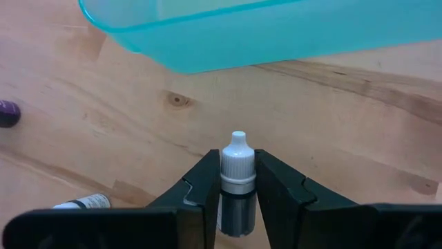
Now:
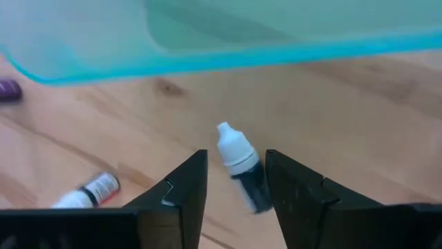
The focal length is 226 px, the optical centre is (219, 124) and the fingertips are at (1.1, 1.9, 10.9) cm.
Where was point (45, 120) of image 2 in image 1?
[38, 143]
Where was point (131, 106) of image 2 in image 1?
[139, 119]
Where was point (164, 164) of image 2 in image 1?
[167, 176]
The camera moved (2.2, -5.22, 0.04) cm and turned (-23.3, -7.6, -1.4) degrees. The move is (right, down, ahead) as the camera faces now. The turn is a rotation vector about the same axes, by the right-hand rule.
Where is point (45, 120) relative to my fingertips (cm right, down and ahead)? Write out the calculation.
In image 1: (38, 143)
Lens distortion: small
With the camera's turn undone = (38, 143) rotated by (23.3, 7.6, 1.4) degrees = (76, 47)
Parallax in y = 47 − 120 = -73 px
Pixels from centre = 47 − 124 = -77 px
Depth = (focal length × move down − pixels from centre × move ahead) / parallax = (226 × (-5.22) − (-77) × 0.04) / (-73) = (-1179.72 − (-3.08)) / (-73) = -1176.64 / (-73) = 16.1 cm
Right of the camera ≈ -12.6 cm
Down from the camera ≈ -0.3 cm
From the fingertips = (right, down, depth) − fingertips = (-12.6, -0.3, 16.1) − (1.1, 1.9, 10.9) = (-13.7, -2.2, 5.2) cm
Between the fingers? no
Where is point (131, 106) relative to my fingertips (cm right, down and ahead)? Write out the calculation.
In image 1: (139, 119)
Lens distortion: small
With the camera's turn undone = (139, 119) rotated by (23.3, 7.6, 1.4) degrees = (167, 21)
Parallax in y = 21 − 106 = -85 px
Pixels from centre = 21 − 124 = -103 px
Depth = (focal length × move down − pixels from centre × move ahead) / parallax = (226 × (-5.22) − (-103) × 0.04) / (-85) = (-1179.72 − (-4.12)) / (-85) = -1175.6 / (-85) = 13.8 cm
Right of the camera = (x − centre x) × depth / focal length = (131 − 219) × 13.8 / 226 = -5.4 cm
Down from the camera = (y − centre y) × depth / focal length = (106 − 124) × 13.8 / 226 = -1.1 cm
From the fingertips = (right, down, depth) − fingertips = (-5.4, -1.1, 13.8) − (1.1, 1.9, 10.9) = (-6.5, -3.0, 2.9) cm
Between the fingers? no
